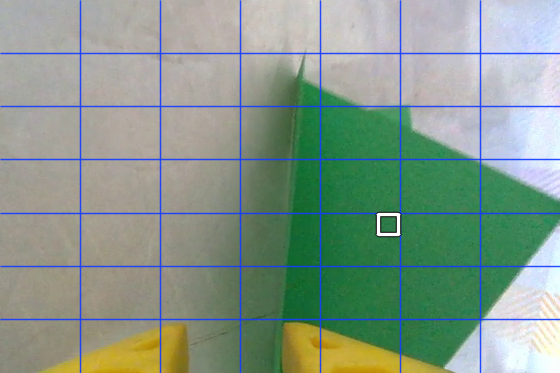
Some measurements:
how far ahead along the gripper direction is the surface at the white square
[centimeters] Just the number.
2.8

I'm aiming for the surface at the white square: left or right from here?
right

